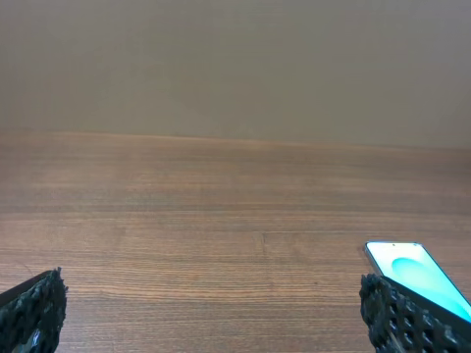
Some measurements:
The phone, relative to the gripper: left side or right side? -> Right
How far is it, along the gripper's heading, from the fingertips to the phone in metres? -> About 0.200 m
